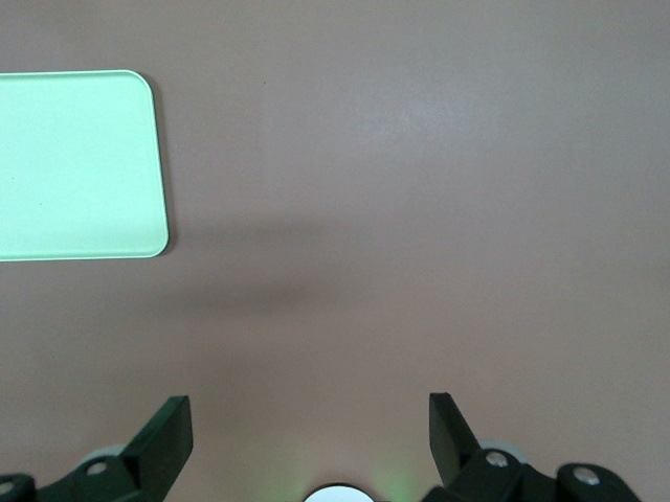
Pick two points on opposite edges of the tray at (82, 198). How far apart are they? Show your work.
True span ≈ 27.0 cm
Edge pixels: (80, 72), (84, 259)
Apparent span = √((84 - 80)² + (259 - 72)²) = 187 px
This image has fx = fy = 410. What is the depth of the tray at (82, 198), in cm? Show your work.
Distance from the camera = focal length · true span / apparent span = 410 · 27.0 / 187 = 59.2 cm
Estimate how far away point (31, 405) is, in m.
0.68
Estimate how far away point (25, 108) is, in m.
0.57
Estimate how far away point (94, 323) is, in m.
0.64
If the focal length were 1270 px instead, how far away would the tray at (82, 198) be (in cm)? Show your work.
Distance from the camera = focal length · true span / apparent span = 1270 · 27.0 / 187 = 183.4 cm
